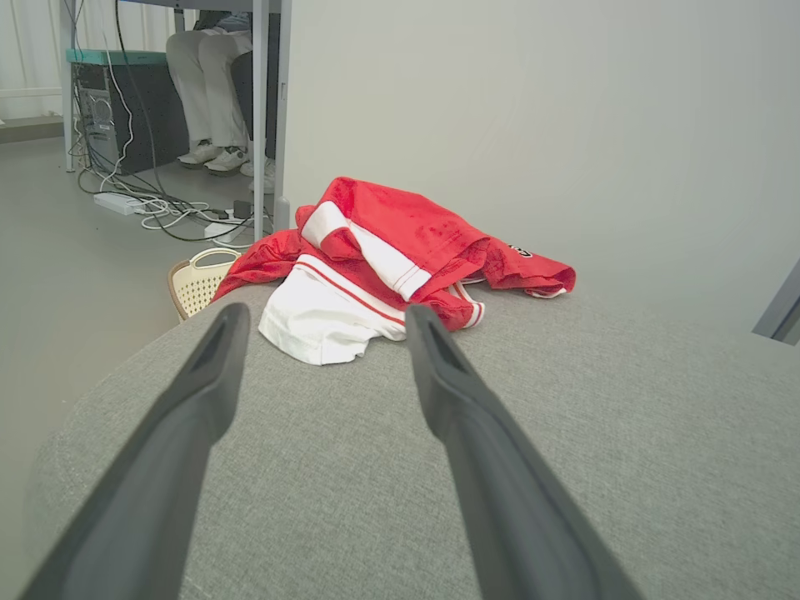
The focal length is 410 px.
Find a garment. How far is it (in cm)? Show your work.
Position in the image: (202, 51)
Edge pixels: (205, 138), (210, 28)
Size in pixels = √((210 - 205)² + (138 - 28)²) = 110 px
True size ≈ 45.4 cm
Depth = focal length × true size / size in pixels = 410 × 45.4 / 110 = 169.2 cm
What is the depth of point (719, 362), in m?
0.348
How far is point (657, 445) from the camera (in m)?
0.262
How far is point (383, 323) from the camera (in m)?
0.336
